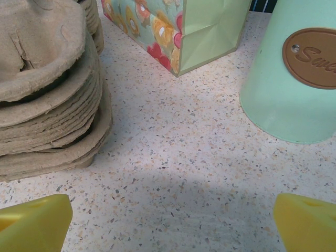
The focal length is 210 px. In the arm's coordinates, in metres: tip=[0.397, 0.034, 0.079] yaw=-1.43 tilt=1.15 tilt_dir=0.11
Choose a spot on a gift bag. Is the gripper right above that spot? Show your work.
Gift bag: at (210, 26)
Spot straight below the gripper: (167, 237)
Error right in the image ~ 0.046 m
Error up in the image ~ 0.199 m
Image right, in the arm's axes = (cos(yaw), sin(yaw)) = (cos(-1.43), sin(-1.43)) = (0.140, -0.990)
Image up, in the arm's axes = (-sin(yaw), cos(yaw)) = (0.990, 0.140)
Move = error right * image right + error up * image up = 0.046 * (0.140, -0.990) + 0.199 * (0.990, 0.140) = (0.203, -0.018) m
Target = tip + move = (0.397, 0.034) + (0.203, -0.018) = (0.600, 0.016) m
Length of the move = sqrt(0.203**2 + (-0.018)**2) = 0.204 m
Lined up (within 0.02 m)? 0.204 >= 0.02, so no
